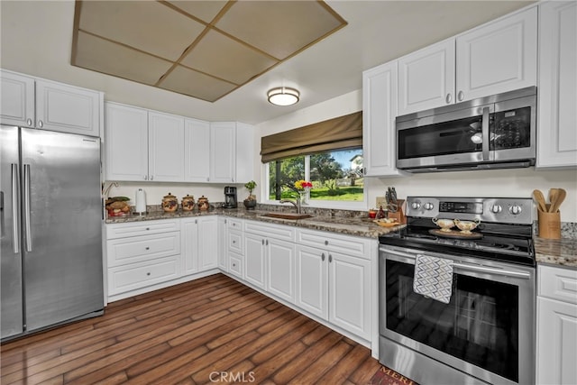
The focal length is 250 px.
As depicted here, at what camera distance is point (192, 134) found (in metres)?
3.69

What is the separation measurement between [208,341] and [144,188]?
2438 millimetres

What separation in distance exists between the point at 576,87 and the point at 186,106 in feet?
11.2

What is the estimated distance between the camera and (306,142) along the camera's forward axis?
3170mm

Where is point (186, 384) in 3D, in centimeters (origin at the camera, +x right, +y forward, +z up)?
(-65, 160, -122)

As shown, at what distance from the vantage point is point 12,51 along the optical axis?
189 cm

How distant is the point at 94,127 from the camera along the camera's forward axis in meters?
2.57

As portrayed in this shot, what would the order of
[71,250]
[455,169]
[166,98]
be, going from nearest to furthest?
[455,169]
[71,250]
[166,98]

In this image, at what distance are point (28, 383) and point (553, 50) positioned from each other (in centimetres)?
373

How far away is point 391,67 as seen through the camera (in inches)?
80.7

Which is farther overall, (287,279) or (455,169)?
(287,279)

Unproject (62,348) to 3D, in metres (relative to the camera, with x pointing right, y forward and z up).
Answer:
(-1.76, 1.97, -1.22)

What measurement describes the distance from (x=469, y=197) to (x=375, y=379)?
1473 millimetres

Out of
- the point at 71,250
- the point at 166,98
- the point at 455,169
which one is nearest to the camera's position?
the point at 455,169

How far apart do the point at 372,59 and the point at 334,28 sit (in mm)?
568

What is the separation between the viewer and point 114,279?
2777 mm

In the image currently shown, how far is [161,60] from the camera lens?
79.4 inches

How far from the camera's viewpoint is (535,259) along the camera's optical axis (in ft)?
4.01

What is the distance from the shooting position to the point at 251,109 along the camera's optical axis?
3299 millimetres

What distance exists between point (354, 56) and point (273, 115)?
1.76m

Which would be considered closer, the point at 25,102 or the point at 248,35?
the point at 248,35

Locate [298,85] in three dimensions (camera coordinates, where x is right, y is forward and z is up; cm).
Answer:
(10, 254, 108)

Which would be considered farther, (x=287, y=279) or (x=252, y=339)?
(x=287, y=279)
